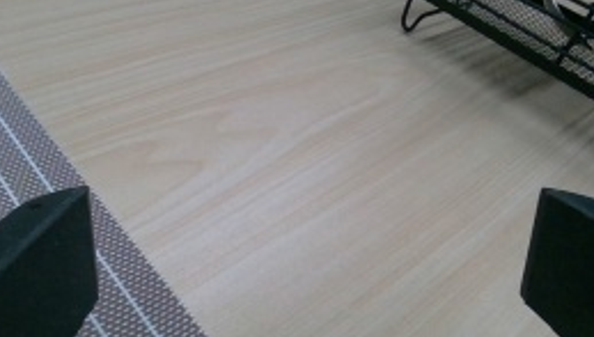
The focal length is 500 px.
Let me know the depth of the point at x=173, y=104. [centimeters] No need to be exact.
roughly 23 cm

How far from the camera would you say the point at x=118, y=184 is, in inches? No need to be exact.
roughly 8 in

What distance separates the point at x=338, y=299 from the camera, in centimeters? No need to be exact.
roughly 17 cm

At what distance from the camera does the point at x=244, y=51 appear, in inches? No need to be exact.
roughly 11 in

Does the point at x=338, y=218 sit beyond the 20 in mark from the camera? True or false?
false

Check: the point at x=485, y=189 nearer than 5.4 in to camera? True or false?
false

